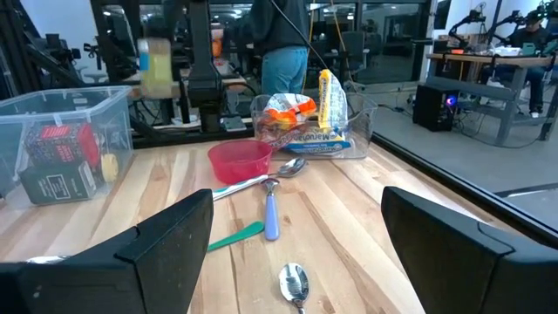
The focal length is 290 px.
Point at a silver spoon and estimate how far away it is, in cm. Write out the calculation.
Position in the image: (293, 278)
Edge pixels: (281, 288), (309, 288)
Size in pixels = 309 - 281 = 28 px
Real size ~ 2.8 cm
Distance from the camera = focal length * real size / size in pixels = 290 * 2.8 / 28 = 29.0 cm
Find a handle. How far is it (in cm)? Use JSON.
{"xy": [221, 192], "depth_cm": 45.6}
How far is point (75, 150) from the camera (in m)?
0.420
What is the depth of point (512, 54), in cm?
268.6
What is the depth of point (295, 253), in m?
0.337
